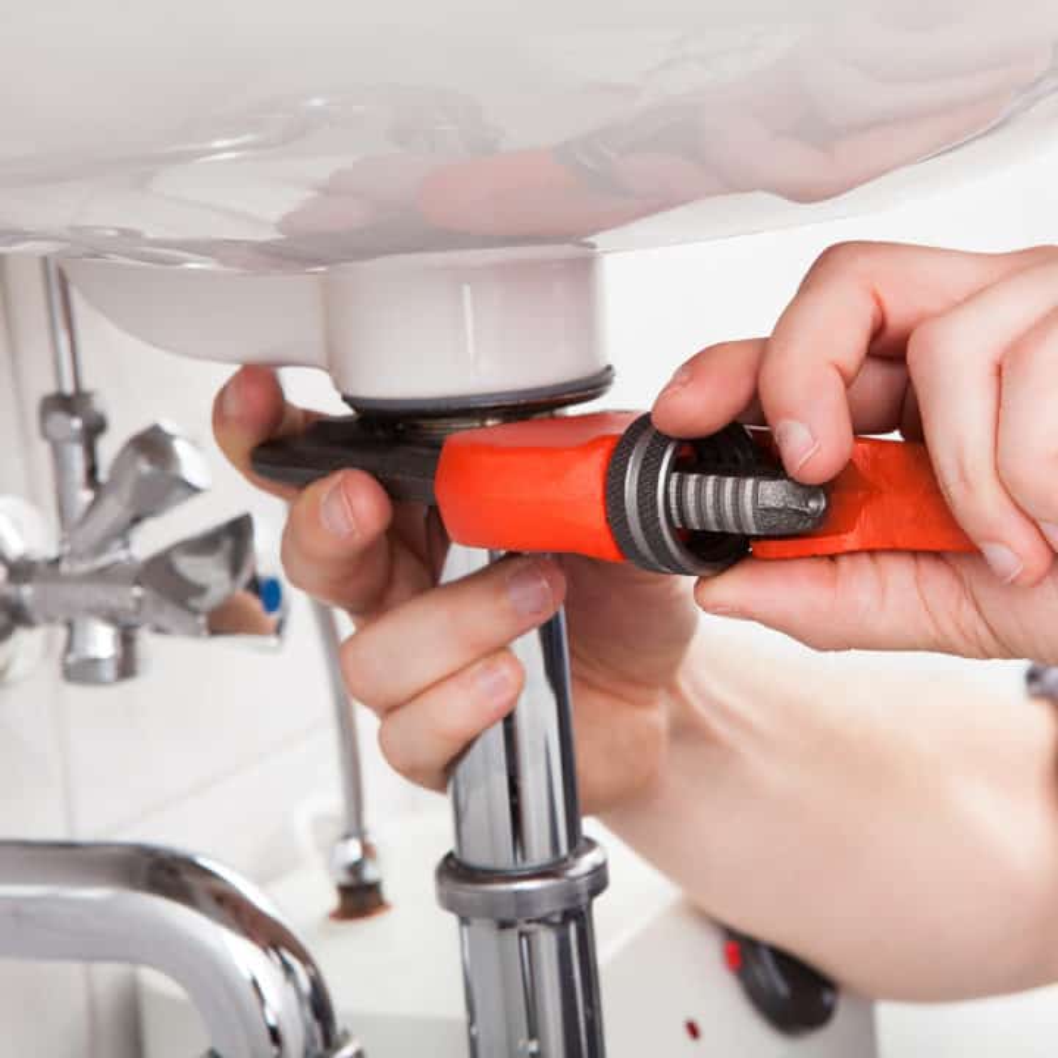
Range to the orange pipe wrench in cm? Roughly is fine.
60 centimetres
